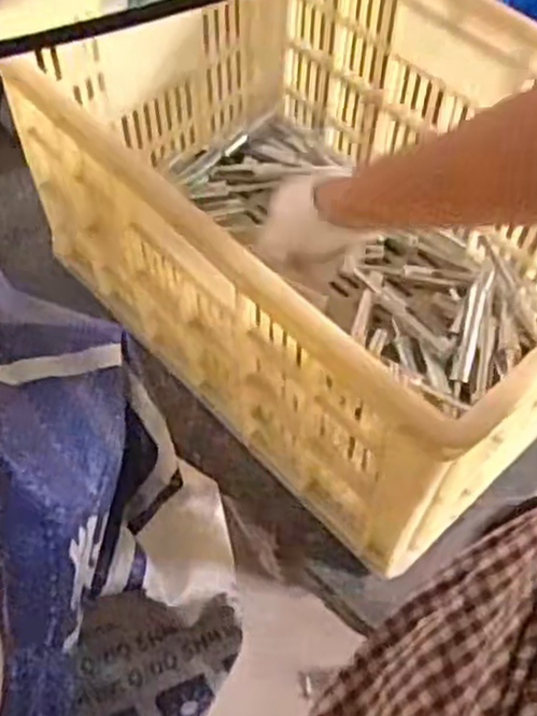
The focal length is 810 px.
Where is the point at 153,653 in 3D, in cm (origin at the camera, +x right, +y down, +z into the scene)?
(-8.5, 21.7, 60.6)

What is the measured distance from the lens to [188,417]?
696 mm

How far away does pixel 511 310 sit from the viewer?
2.389ft

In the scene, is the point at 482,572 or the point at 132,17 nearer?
the point at 132,17

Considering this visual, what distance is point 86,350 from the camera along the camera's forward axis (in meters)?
0.466

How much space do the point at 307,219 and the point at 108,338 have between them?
18.7 cm

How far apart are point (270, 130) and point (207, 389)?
0.318 m

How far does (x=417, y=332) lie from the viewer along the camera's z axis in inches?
28.51

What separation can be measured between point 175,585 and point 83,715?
133 mm

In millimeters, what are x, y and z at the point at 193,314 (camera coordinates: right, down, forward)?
(-57, -33, 614)

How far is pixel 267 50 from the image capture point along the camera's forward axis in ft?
2.816

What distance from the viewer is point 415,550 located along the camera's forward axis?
62.4 cm

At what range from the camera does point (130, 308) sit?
2.378 feet

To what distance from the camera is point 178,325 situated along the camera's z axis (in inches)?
25.48

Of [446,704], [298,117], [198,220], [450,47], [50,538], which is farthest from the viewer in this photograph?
[298,117]

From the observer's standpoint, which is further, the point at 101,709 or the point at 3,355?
the point at 101,709

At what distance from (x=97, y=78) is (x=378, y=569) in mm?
471

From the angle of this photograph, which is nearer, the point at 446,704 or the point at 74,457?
the point at 446,704

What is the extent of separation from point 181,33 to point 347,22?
15.5 centimetres

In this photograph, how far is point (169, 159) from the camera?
0.811 metres

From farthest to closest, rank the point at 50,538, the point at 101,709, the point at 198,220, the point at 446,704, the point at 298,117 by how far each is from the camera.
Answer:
the point at 298,117
the point at 101,709
the point at 198,220
the point at 50,538
the point at 446,704

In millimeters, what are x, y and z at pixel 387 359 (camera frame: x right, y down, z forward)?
(105, 0, 710)

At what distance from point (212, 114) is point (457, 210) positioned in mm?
405
